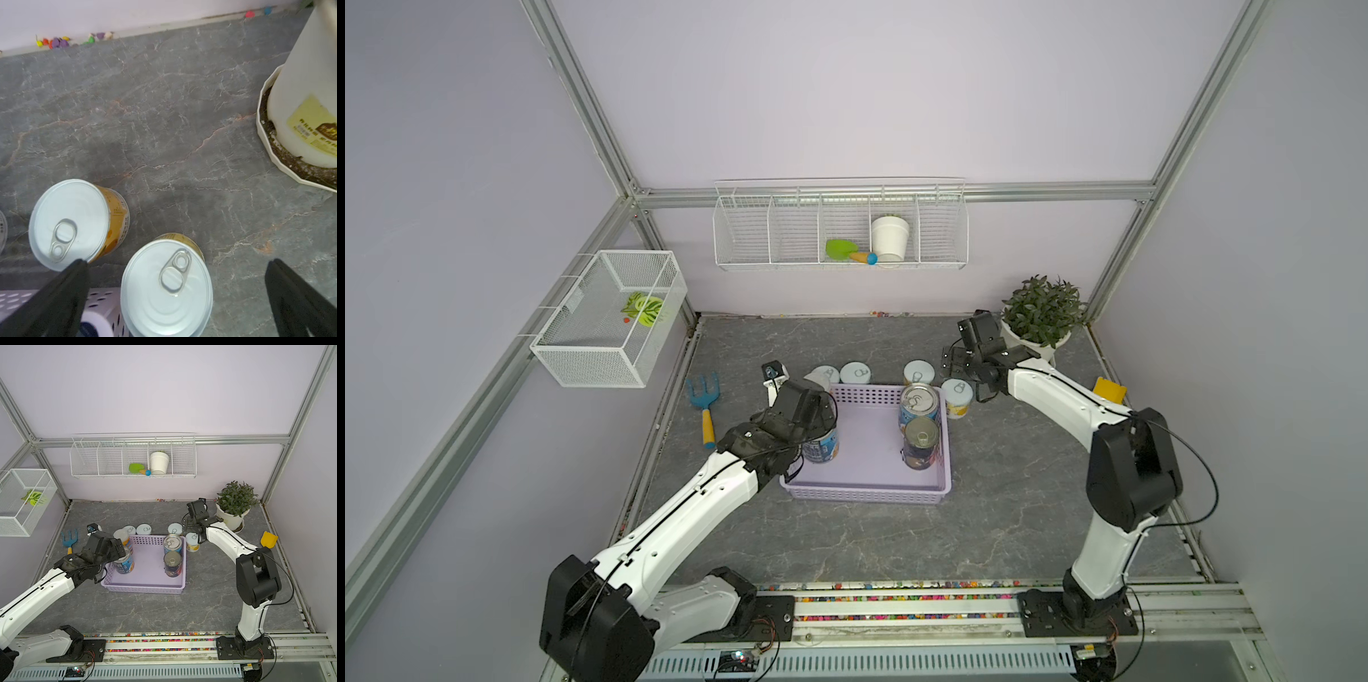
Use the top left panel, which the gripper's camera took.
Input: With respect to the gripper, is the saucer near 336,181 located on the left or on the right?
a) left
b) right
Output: b
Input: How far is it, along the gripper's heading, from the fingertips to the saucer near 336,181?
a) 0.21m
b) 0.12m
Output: b
